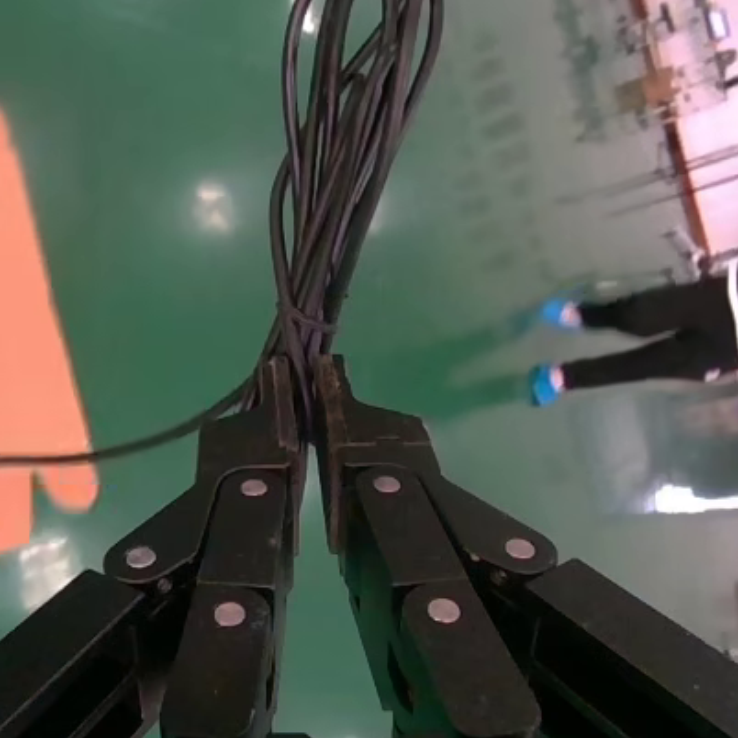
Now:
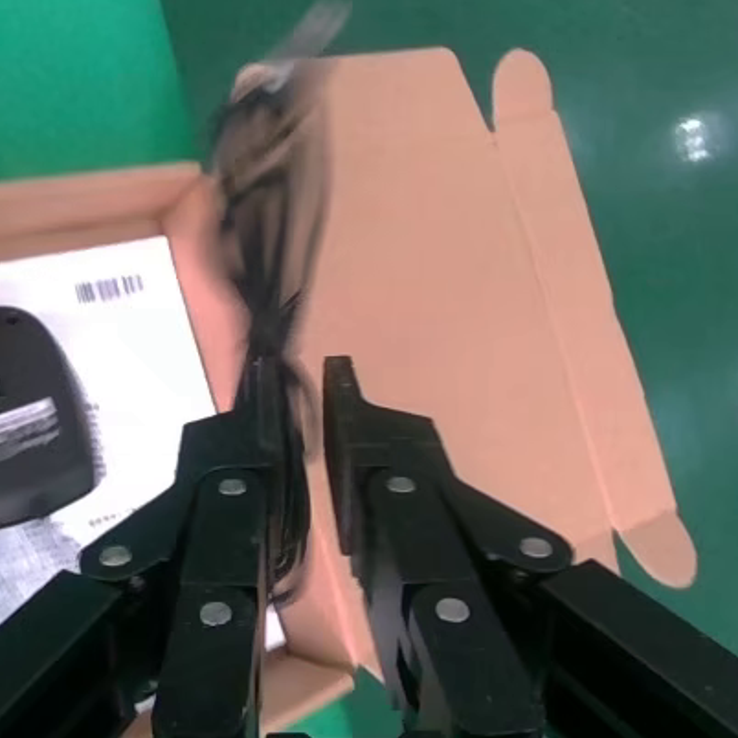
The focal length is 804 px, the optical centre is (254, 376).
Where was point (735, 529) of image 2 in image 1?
[149, 482]
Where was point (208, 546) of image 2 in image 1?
on the gripper
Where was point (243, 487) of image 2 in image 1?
on the gripper
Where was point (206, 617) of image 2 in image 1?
on the gripper
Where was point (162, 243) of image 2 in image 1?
out of view
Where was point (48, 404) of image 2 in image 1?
out of view
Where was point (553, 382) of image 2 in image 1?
out of view
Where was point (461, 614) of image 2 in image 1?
on the gripper
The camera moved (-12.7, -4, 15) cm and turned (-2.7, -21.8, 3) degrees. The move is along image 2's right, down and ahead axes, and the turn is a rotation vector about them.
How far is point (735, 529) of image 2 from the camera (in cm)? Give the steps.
In image 1: (149, 482)
Lens distortion: small
With the camera's turn undone = (149, 482) rotated by (2.7, 21.8, -3) degrees = (464, 443)
Disparity in x = 464 - 735 = -271 px
Pixels from centre = 464 - 254 = 210 px
Depth = (focal length * move right - pixels from centre * move ahead) / disparity = (804 * (-12.7) - 210 * 15) / (-271) = (-10210.8 - 3150) / (-271) = -13360.8 / (-271) = 49.3 cm
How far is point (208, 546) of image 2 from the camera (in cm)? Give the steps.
In image 1: it moves with the camera, so can't triangulate
Depth by eye ~ 10.0 cm
